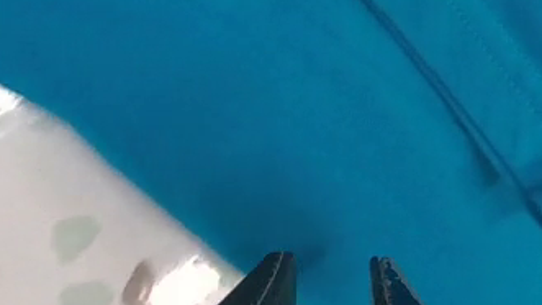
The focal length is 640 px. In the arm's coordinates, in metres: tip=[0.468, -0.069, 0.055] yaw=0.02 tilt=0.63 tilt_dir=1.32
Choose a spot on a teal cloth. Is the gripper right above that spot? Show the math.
Teal cloth: pixel (513, 28)
Spot straight below the gripper: (309, 212)
Error right in the picture ~ 0.060 m
Error up in the picture ~ 0.053 m
Picture right, in the arm's axes = (cos(yaw), sin(yaw)) = (cos(0.02), sin(0.02)) = (1.000, 0.020)
Picture up, in the arm's axes = (-sin(yaw), cos(yaw)) = (-0.020, 1.000)
Move = error right * picture right + error up * picture up = 0.060 * (1.000, 0.020) + 0.053 * (-0.020, 1.000) = (0.059, 0.054) m
Goal = tip + move = (0.468, -0.069) + (0.059, 0.054) = (0.527, -0.015) m
Distance to move = sqrt(0.059**2 + 0.054**2) = 0.080 m
Lined up (within 0.02 m)? 0.080 >= 0.02, so no
